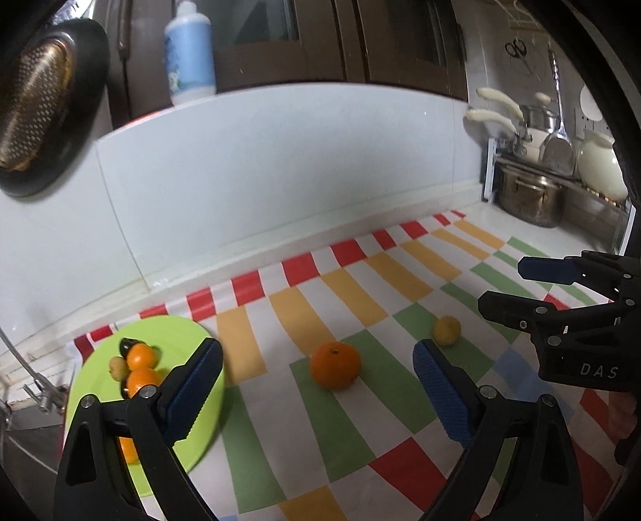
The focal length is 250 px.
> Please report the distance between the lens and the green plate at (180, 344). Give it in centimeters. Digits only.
22.9
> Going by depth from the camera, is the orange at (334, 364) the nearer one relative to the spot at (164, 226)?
yes
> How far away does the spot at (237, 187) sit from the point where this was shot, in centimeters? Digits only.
27.4
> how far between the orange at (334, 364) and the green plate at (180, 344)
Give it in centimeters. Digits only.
16.9
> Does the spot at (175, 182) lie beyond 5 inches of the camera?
yes
